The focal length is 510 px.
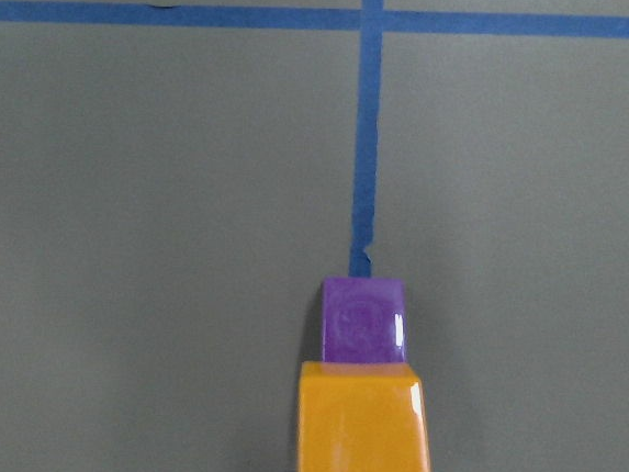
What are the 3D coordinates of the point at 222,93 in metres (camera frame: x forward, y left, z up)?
(0.229, 0.042, 0.064)

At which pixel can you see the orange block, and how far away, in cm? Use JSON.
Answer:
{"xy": [364, 425], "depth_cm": 13.9}

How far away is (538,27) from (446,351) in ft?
0.491

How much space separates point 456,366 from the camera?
216mm

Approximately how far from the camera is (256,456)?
0.216m

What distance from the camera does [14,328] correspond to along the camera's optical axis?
0.224 metres

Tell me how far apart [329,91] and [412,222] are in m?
0.069

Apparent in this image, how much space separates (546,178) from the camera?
221 mm

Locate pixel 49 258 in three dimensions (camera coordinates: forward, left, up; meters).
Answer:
(0.226, 0.118, -0.010)

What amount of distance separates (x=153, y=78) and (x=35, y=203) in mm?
77

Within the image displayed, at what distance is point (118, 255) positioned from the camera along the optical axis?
8.85 inches

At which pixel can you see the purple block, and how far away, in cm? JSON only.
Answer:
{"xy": [364, 317], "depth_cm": 18.9}

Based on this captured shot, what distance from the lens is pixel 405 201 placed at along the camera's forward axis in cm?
22.2

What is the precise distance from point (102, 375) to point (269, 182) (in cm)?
11.1

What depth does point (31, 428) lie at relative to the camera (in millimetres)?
220

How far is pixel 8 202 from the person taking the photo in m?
0.228
